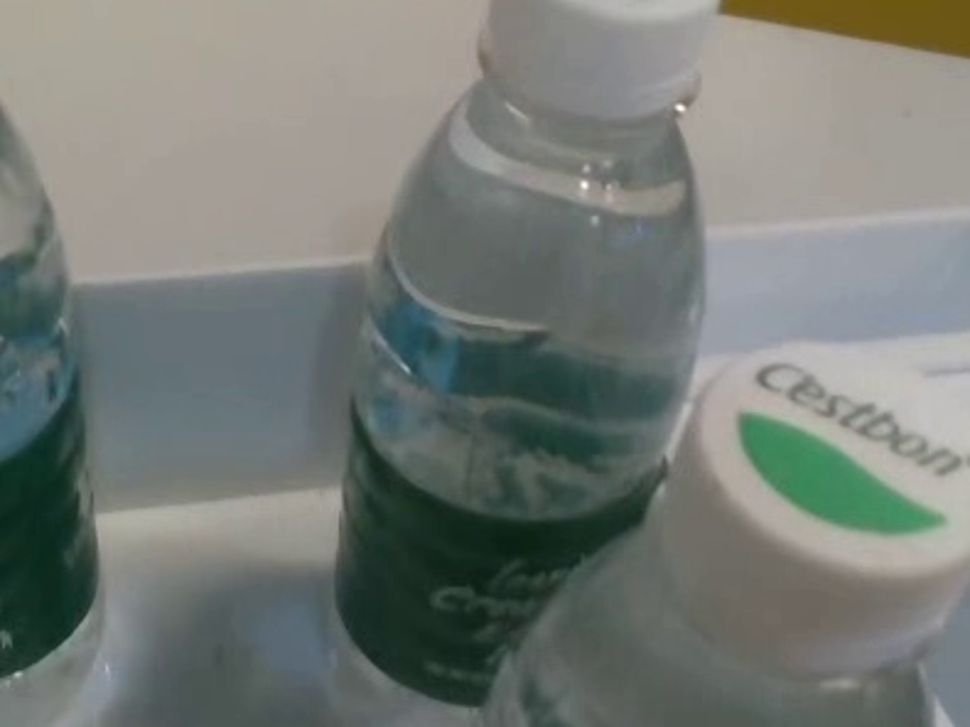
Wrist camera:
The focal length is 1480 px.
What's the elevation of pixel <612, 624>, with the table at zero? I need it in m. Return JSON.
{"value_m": 0.155}
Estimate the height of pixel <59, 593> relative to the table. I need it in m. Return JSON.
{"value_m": 0.049}
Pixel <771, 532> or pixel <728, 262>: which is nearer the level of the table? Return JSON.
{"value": "pixel <728, 262>"}
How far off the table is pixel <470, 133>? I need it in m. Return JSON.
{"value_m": 0.156}
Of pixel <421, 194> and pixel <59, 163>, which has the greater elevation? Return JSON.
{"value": "pixel <421, 194>"}
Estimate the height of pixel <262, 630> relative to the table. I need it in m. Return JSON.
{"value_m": 0.000}
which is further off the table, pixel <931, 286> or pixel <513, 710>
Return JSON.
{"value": "pixel <513, 710>"}
